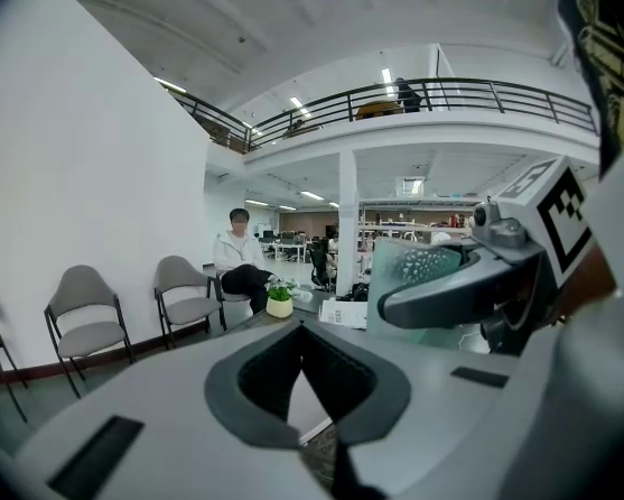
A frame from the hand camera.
Q: How far is point [167, 179] from where the picture was taken? Answer in a sentence.
A: It's about 1.07 meters away.
Q: Checking: how far is point [217, 222] from my camera right now? Tell me briefly.
A: Maybe 4.24 meters.
Q: Which sits in front relative to the camera, point [365, 204] or point [385, 123]? Answer in a sentence.
A: Point [385, 123] is closer to the camera.
